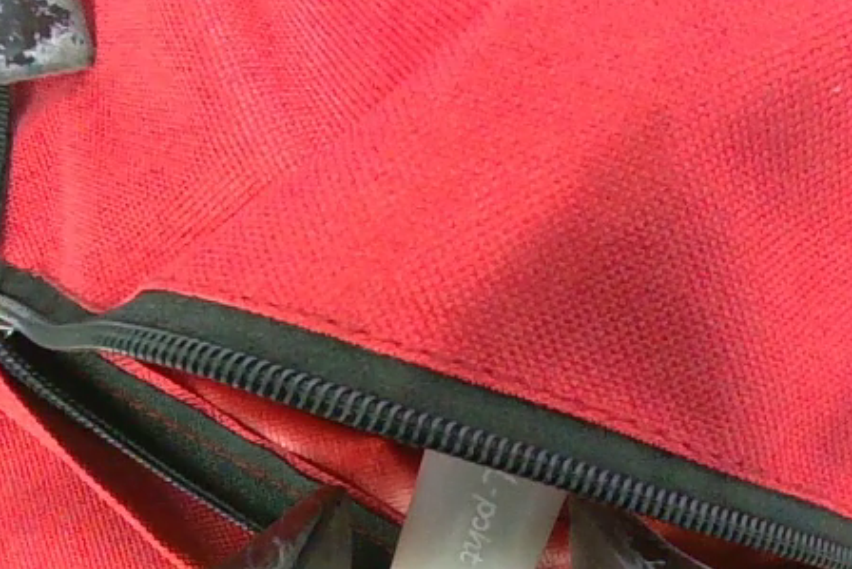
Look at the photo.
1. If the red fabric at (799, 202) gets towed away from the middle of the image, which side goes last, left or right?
left
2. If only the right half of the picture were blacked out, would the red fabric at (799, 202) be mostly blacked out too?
yes
